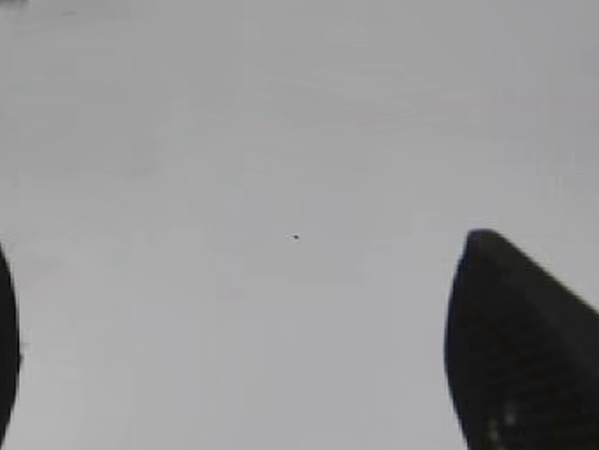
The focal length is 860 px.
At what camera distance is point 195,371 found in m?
0.34

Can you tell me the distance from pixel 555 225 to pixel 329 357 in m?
0.12

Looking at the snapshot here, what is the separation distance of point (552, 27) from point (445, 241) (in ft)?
0.50

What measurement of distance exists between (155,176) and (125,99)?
1.87 inches

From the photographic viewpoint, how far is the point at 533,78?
435mm

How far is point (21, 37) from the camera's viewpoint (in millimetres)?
415

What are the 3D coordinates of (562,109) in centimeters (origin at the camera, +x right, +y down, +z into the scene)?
(12.8, -5.6, 42.5)

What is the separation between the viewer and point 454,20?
0.45 metres

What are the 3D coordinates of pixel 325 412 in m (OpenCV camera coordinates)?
(0.009, 0.069, 0.334)

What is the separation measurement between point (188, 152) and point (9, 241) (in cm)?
8.7

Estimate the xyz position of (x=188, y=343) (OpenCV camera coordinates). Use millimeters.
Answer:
(-43, 46, 342)

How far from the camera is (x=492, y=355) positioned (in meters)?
0.11

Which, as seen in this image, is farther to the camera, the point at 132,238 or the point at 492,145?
the point at 492,145

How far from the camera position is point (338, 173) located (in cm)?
39.2

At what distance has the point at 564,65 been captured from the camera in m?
0.44

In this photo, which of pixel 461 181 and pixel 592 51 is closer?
pixel 461 181

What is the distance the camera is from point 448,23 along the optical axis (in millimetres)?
450

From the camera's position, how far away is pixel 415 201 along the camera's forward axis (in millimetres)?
388

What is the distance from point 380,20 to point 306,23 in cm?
3.9

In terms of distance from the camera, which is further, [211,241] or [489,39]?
[489,39]

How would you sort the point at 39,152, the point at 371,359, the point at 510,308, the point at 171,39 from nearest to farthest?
the point at 510,308, the point at 371,359, the point at 39,152, the point at 171,39

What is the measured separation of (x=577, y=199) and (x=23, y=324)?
0.24m

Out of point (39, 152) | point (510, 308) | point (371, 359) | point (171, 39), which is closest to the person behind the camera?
point (510, 308)
